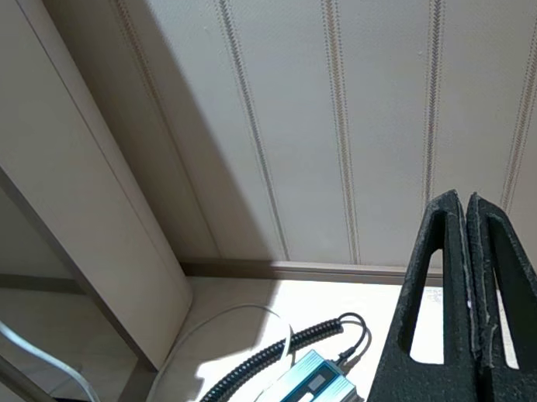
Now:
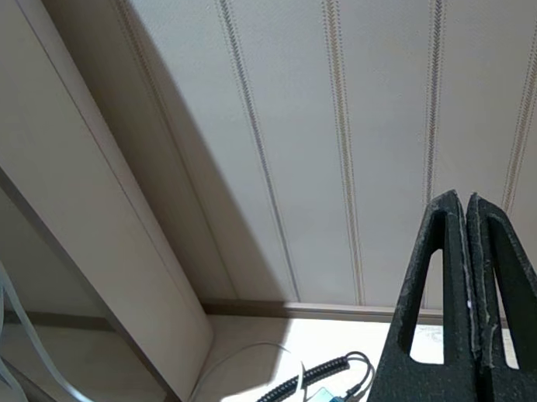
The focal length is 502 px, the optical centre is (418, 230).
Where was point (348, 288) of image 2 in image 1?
[342, 245]
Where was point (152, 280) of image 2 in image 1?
[116, 217]
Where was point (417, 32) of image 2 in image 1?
out of view
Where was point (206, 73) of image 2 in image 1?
out of view
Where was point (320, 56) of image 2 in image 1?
out of view
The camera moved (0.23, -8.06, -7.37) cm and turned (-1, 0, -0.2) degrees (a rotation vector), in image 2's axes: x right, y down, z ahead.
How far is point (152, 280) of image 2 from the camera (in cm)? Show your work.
Same point in image 1: (116, 217)
Lens distortion: small
Without the rotation = (116, 217) rotated by (1, 0, 0.2) degrees = (116, 207)
Parallax in y = 207 - 280 = -73 px
Pixels from centre = 207 - 230 = -23 px
Depth = (focal length * move down - pixels from centre * move ahead) / parallax = (502 * (-8.06) - (-23) * (-7.37)) / (-73) = (-4046.12 - 169.51) / (-73) = -4215.63 / (-73) = 57.7 cm
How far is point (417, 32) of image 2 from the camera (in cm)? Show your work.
Same point in image 1: out of view, so can't triangulate
Depth: about 43.3 cm
